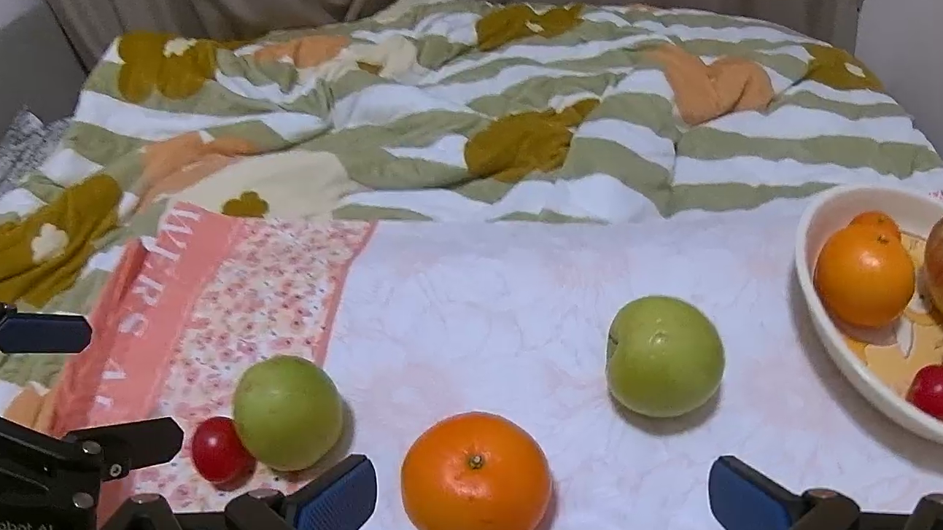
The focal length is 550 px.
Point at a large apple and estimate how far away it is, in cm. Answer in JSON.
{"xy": [663, 359], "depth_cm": 22.4}
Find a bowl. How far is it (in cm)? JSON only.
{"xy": [886, 402], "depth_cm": 21.5}
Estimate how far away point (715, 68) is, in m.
0.813
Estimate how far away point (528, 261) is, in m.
0.323
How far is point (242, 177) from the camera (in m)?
0.647
